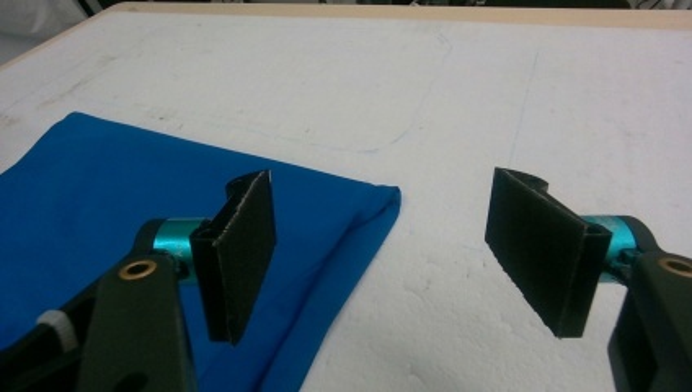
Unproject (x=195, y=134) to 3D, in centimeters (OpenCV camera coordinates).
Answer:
(-12.9, -5.2, 30.4)

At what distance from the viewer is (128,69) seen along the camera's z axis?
425 mm

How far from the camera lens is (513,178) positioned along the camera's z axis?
91 millimetres

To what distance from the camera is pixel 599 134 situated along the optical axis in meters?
0.221

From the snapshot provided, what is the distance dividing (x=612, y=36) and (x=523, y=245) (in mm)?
299

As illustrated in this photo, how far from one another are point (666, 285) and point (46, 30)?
2233 millimetres

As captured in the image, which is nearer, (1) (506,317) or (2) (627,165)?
(1) (506,317)

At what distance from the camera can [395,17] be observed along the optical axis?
0.383 metres

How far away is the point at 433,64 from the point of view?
1.007 feet

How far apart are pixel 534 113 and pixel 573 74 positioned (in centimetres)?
5.7

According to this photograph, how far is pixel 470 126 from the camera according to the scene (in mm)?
247

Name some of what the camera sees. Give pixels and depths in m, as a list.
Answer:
- cloth (106, 188): 0.273 m

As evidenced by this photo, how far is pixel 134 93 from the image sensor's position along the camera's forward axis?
14.86 inches

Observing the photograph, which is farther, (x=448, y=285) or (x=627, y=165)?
(x=627, y=165)

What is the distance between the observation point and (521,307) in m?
0.162

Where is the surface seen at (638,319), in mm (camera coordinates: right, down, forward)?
(51, 21, 61)

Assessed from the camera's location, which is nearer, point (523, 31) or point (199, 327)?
point (199, 327)

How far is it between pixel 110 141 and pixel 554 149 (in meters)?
0.353
